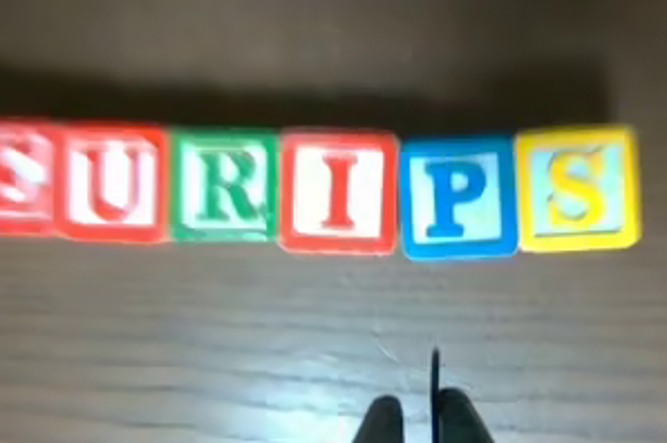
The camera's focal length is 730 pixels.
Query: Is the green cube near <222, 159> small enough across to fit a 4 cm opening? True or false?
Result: true
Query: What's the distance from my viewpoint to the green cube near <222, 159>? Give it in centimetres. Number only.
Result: 18.9
